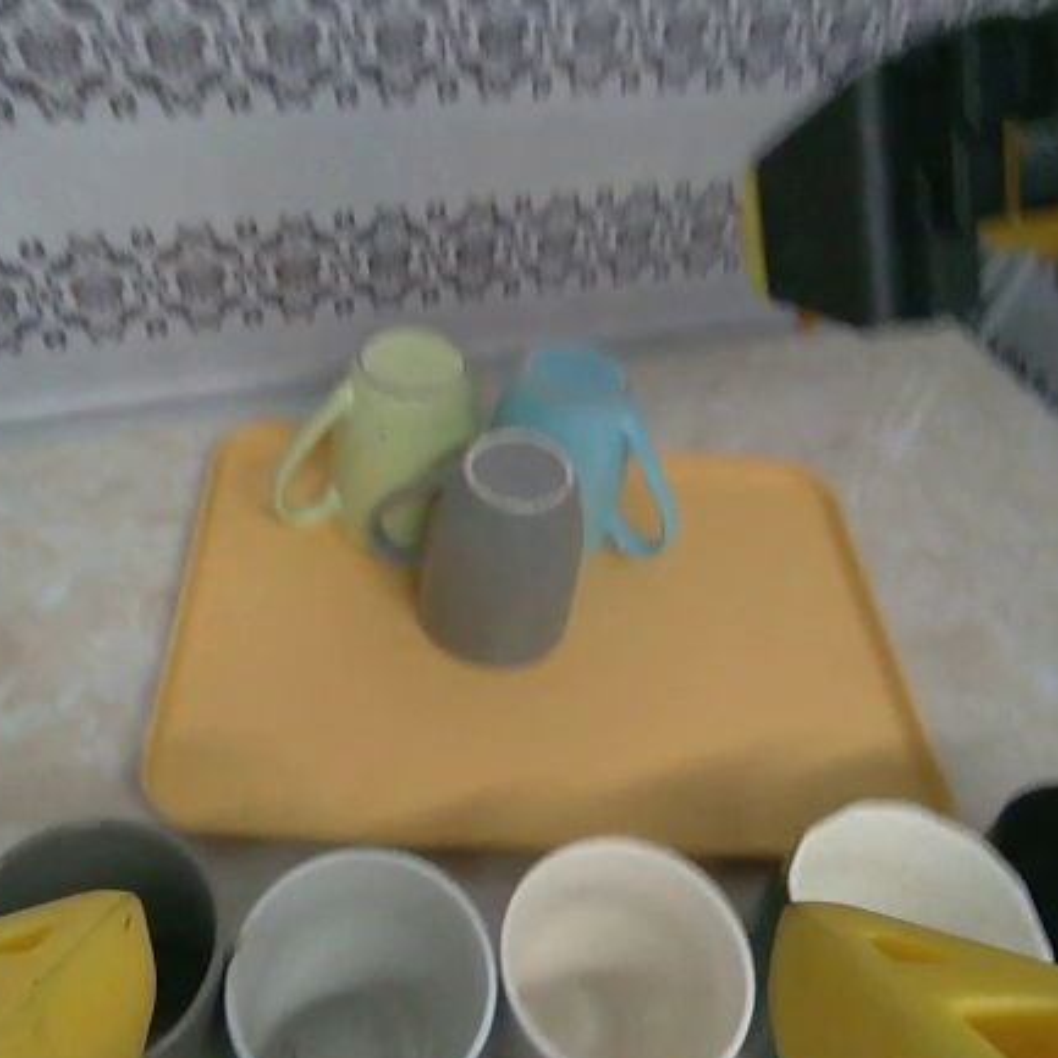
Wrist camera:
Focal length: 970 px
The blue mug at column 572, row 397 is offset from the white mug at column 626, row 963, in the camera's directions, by 0.004 m to the left, 0.234 m up and 0.127 m forward.
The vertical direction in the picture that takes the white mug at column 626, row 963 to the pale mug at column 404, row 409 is up.
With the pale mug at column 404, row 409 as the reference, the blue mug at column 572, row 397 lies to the right in the picture.
